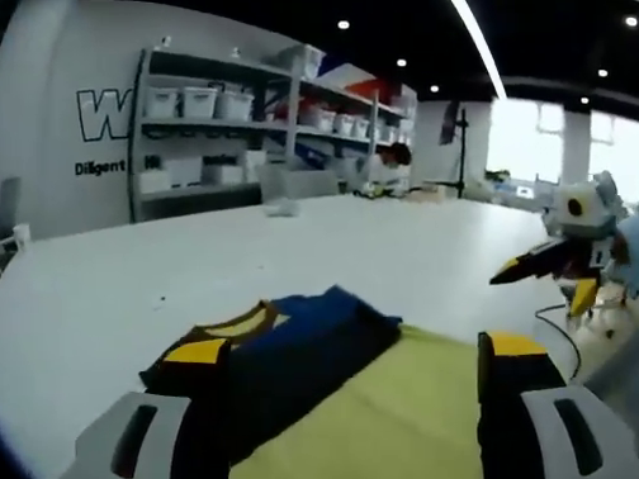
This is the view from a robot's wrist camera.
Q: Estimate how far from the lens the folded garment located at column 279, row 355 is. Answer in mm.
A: Around 311 mm.
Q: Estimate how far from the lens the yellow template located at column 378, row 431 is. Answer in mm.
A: Around 205 mm.
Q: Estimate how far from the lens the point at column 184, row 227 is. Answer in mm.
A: Around 817 mm.
